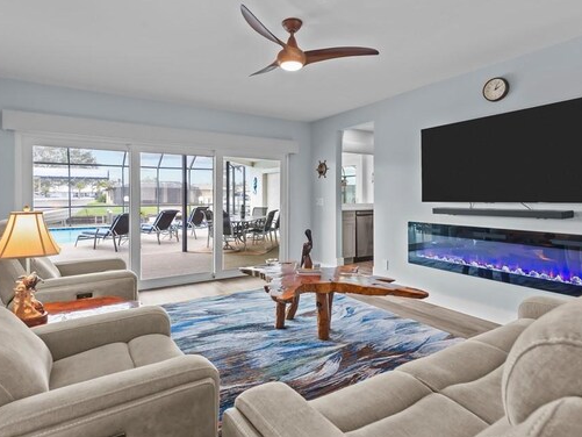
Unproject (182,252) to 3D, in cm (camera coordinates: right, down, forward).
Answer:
(-153, 48, 508)

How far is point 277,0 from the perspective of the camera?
225cm

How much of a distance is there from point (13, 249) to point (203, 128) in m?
3.29

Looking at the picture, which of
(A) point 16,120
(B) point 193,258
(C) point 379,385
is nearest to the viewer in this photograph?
(C) point 379,385

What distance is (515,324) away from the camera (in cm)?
187

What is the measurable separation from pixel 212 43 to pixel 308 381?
263cm

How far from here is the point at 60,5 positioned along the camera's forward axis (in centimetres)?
228

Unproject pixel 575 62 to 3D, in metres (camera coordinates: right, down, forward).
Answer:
(2.29, -1.26, 2.94)

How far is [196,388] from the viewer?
1.26 meters

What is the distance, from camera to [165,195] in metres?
4.80

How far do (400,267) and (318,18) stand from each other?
3.04 metres

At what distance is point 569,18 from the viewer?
8.42ft

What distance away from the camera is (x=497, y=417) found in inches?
47.7

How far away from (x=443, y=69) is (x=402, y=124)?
909mm

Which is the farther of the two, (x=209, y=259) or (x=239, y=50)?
(x=209, y=259)

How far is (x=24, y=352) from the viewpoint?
1.30 m

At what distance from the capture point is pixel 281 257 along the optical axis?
225 inches

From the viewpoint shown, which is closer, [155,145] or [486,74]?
[486,74]

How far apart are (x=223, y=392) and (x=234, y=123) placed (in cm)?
380

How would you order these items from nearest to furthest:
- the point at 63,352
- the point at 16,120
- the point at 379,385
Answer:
the point at 379,385, the point at 63,352, the point at 16,120

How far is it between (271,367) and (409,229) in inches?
98.5

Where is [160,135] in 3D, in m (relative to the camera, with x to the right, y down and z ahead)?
(-1.65, -1.06, 4.50)

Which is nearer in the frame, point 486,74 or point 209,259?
point 486,74
